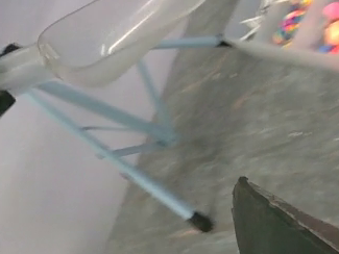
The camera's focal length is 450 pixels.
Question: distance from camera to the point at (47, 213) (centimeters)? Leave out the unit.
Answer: 83.0

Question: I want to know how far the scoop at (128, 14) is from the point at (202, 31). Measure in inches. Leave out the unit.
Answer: 20.6

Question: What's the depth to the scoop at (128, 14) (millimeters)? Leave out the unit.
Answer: 277

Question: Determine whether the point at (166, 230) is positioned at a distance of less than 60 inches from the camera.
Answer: Yes

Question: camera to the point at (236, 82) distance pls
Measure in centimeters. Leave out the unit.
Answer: 62.1

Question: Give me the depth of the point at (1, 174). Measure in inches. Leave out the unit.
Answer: 31.2

